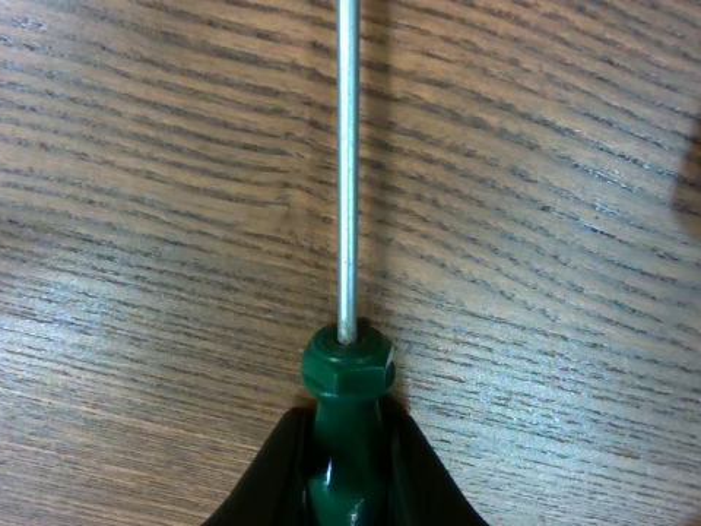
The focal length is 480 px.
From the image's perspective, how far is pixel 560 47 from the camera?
0.068 m

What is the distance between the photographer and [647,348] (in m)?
0.089

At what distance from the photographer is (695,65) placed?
69 mm

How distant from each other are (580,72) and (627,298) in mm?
41

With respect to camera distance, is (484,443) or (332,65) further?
(484,443)

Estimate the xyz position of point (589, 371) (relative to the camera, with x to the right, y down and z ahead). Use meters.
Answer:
(0.046, 0.021, 0.091)

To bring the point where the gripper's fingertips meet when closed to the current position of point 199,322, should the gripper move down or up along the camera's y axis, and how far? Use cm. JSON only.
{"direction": "up", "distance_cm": 2.4}

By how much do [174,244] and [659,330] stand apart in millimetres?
89

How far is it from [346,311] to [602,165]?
4.8 centimetres

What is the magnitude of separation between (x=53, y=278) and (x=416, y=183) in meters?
0.065

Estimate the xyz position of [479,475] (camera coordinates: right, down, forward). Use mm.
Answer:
(28, 46, 102)

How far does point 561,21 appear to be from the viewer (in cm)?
6.7

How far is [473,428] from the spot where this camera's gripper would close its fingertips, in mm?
26

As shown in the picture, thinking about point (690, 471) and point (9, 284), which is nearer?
point (9, 284)

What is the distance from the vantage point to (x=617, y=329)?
0.288ft

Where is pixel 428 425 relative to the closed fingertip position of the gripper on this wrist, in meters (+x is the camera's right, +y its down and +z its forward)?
(0.017, -0.002, 0.001)

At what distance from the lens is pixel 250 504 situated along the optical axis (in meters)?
0.059

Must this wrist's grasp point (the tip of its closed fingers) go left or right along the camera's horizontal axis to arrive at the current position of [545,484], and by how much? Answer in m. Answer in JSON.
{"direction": "right", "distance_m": 0.044}

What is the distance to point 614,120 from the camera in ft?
0.238

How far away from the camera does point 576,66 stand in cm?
6.9

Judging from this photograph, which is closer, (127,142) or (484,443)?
(127,142)

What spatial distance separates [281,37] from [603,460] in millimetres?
104

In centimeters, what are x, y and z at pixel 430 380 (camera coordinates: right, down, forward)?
(1.5, 2.3, 9.2)

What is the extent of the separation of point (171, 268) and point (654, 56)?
0.270 feet

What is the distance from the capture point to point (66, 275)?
0.267 ft
